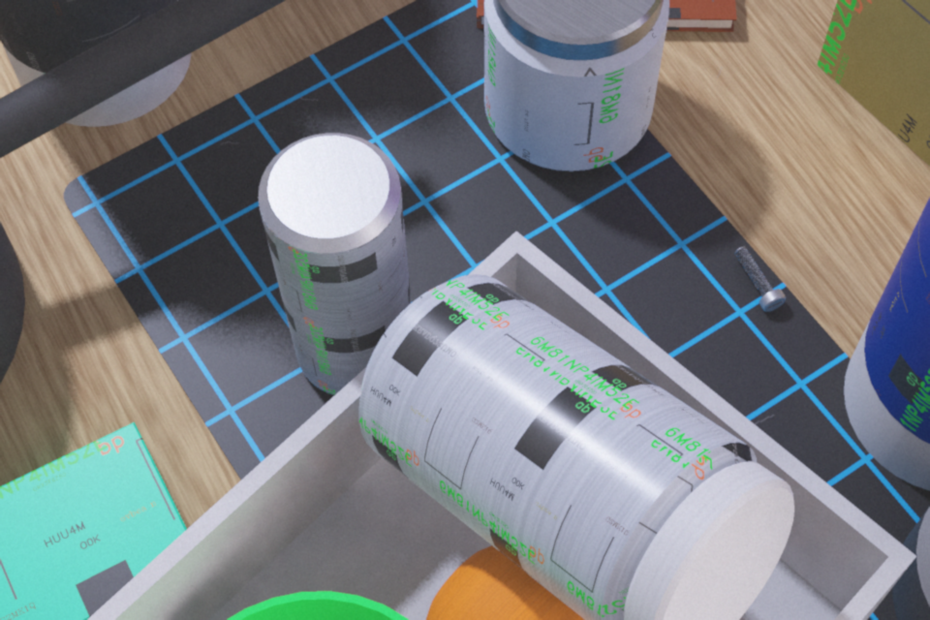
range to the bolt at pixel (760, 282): 678 millimetres
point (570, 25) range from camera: 633 millimetres
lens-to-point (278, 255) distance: 566 millimetres
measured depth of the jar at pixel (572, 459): 493 millimetres
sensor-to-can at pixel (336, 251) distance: 546 millimetres
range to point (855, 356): 645 millimetres
